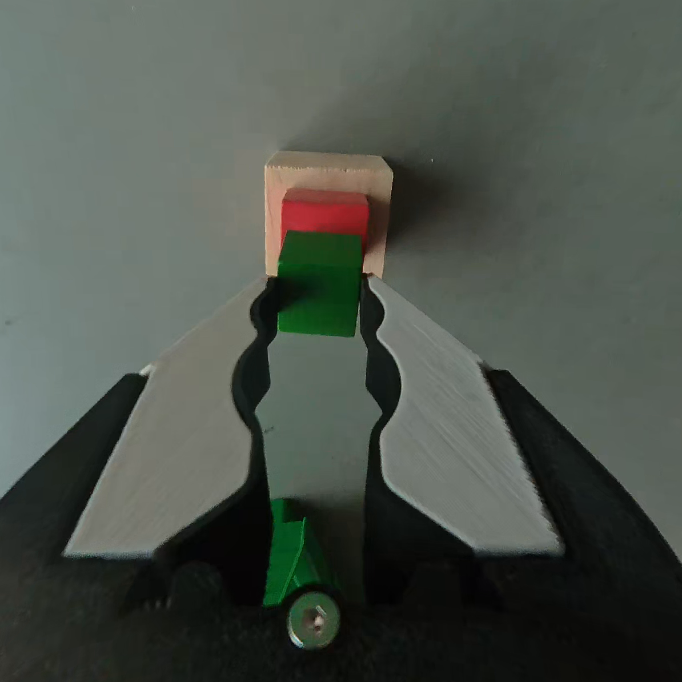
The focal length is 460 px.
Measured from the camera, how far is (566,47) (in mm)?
203

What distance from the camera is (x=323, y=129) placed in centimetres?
21.6

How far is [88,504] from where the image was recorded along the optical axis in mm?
68

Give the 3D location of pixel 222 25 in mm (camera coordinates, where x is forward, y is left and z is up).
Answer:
(194, 52, 137)

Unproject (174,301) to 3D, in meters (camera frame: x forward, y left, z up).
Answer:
(0.256, 0.094, 0.022)

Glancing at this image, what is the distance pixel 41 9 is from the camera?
18.9 centimetres

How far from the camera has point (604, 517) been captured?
7.0cm

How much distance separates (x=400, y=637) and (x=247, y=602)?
0.233 metres

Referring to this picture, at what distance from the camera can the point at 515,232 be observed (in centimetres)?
24.3

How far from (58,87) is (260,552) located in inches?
8.99

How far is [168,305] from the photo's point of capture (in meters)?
0.257

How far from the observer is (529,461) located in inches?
3.07

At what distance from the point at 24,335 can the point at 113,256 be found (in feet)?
0.258

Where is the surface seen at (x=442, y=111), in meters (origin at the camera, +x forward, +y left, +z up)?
(0.214, -0.047, 0.108)

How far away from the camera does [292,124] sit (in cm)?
21.4
